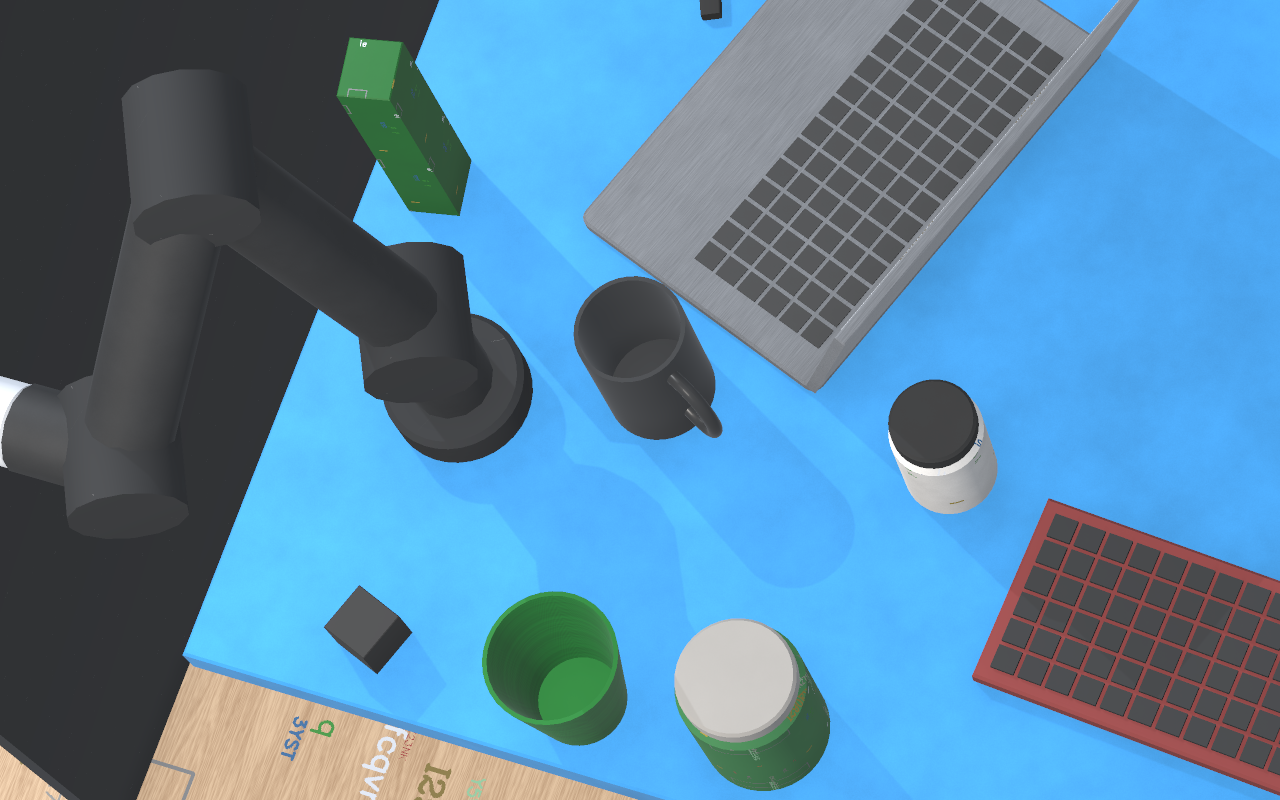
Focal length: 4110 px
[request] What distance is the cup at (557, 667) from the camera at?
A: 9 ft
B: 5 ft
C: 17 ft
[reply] A
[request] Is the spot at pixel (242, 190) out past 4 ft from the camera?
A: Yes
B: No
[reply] A
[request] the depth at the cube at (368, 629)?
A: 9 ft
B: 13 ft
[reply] A
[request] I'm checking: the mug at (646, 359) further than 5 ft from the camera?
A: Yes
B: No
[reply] A
